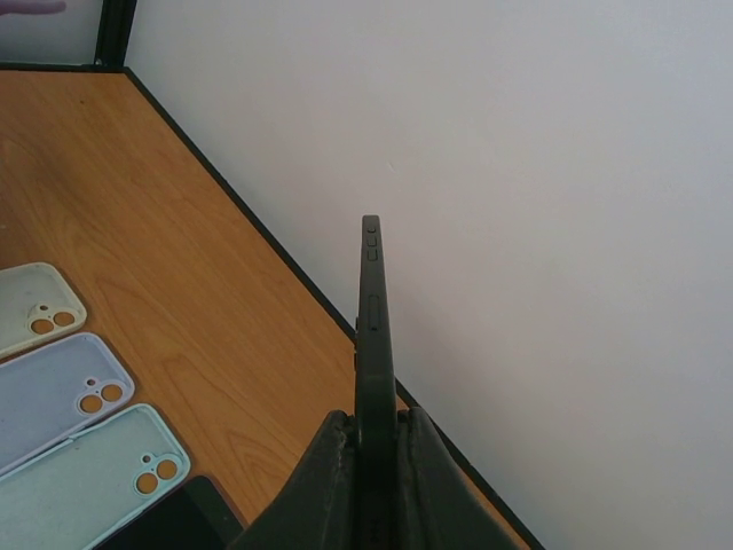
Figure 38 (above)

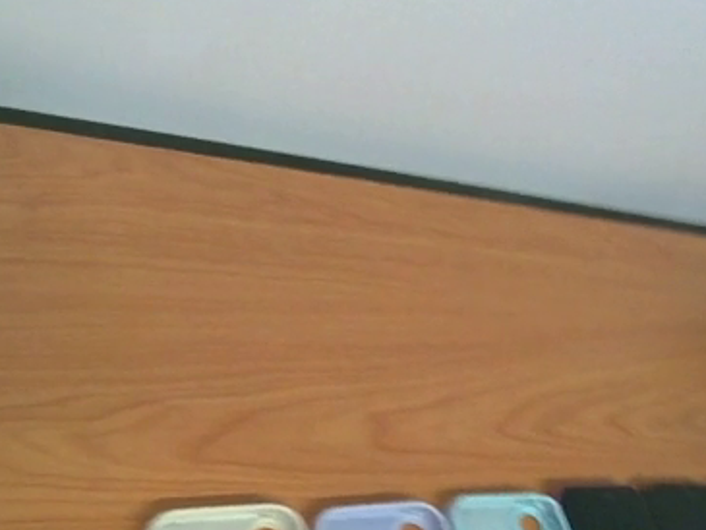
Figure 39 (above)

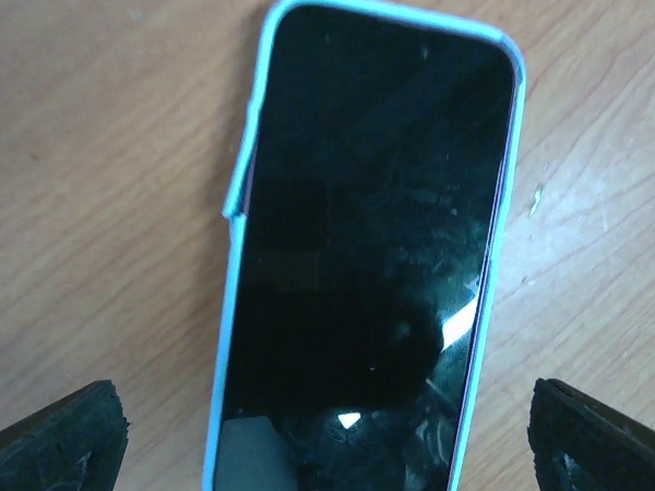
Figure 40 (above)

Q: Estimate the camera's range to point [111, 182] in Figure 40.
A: 11.7 centimeters
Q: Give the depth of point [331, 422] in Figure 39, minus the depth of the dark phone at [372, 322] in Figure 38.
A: 29.2 centimeters
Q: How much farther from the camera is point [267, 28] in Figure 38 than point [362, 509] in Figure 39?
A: 15.8 centimeters
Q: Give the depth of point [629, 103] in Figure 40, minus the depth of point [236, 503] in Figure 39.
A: -20.6 centimeters
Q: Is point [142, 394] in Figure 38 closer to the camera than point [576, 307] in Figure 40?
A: No
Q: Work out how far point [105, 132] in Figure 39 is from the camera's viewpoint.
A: 48.1 centimeters
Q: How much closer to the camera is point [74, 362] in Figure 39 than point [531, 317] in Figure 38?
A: 10.7 centimeters
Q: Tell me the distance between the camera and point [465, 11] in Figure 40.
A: 12.9 centimeters
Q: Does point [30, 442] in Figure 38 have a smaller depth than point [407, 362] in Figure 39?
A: Yes
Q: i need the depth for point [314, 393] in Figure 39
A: 40.9 centimeters
